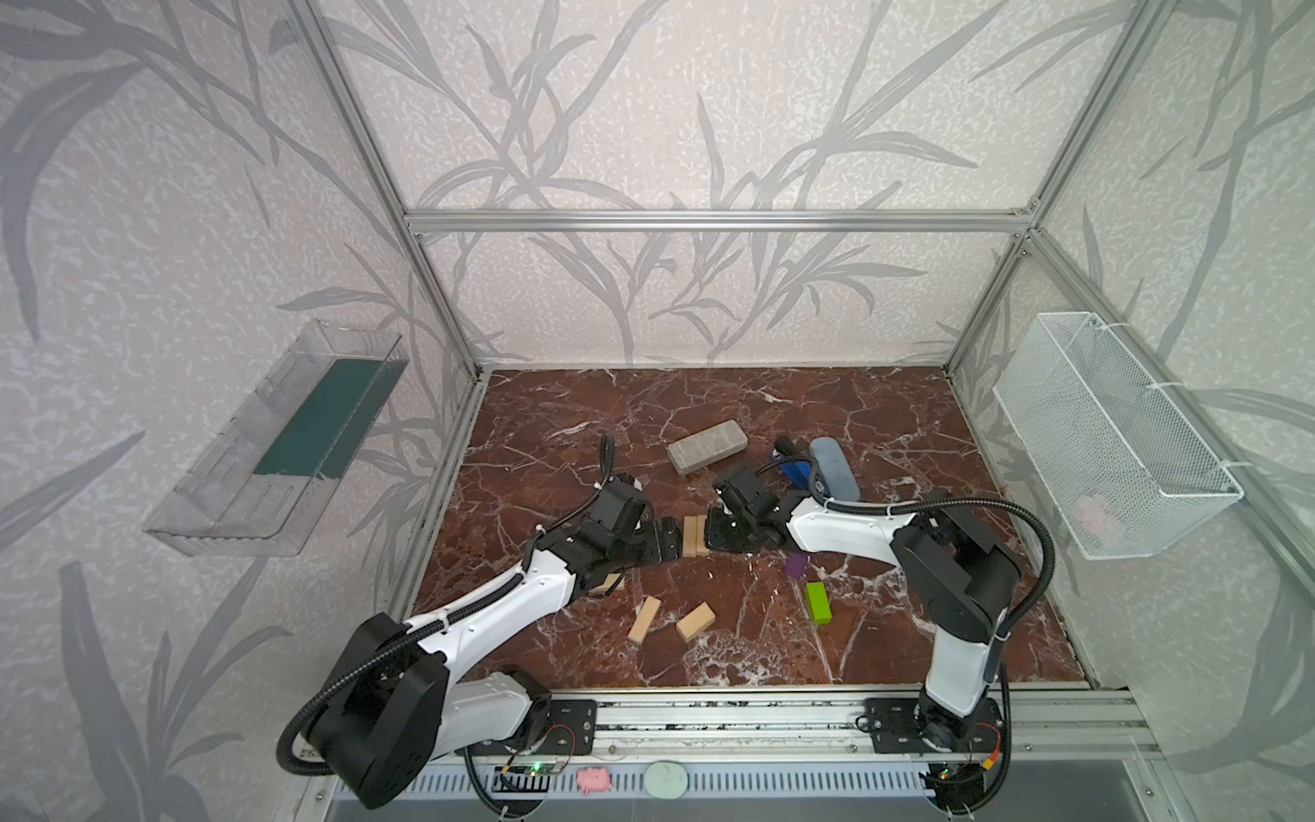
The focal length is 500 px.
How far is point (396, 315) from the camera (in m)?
0.983
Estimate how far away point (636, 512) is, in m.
0.689
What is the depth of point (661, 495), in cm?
101.7
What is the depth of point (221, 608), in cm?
61.5
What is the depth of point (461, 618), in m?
0.475
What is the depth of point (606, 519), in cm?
66.5
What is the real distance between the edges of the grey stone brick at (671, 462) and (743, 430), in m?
0.171
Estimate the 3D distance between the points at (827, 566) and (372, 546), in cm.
82.0
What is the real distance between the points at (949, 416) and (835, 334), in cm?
32.0
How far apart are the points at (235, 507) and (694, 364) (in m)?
0.894
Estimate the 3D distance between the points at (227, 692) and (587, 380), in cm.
80.1
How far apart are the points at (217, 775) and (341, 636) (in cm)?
22.2
